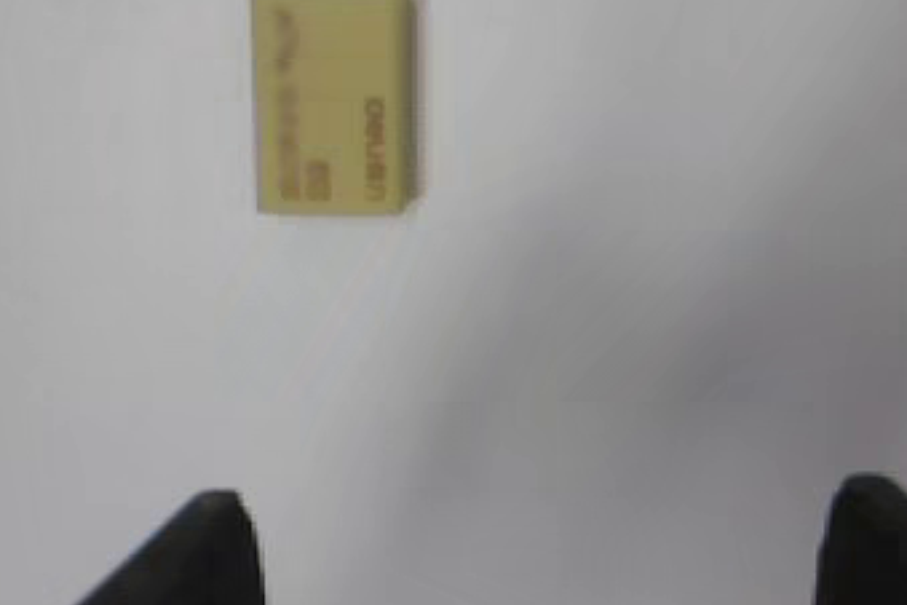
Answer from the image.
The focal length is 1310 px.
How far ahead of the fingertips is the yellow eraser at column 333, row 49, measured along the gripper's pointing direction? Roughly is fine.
Approximately 8 centimeters.
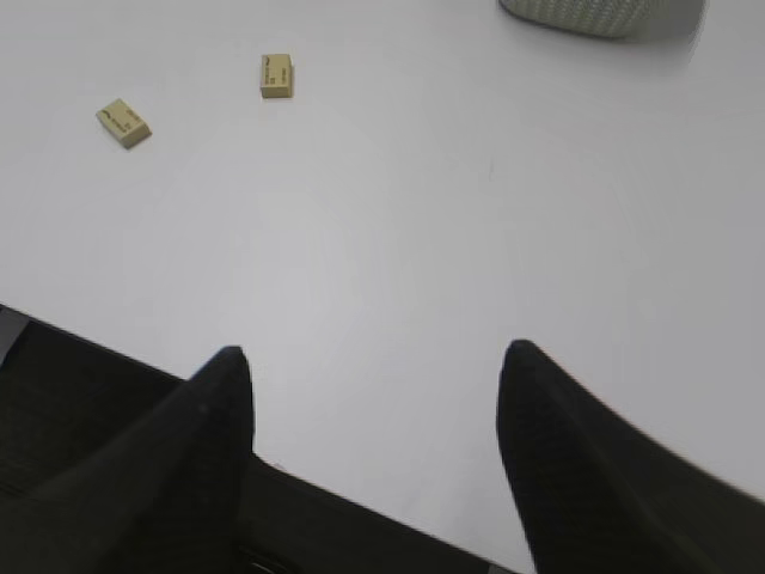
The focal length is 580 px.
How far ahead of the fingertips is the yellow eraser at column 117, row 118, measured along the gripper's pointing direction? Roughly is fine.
Approximately 32 centimeters.
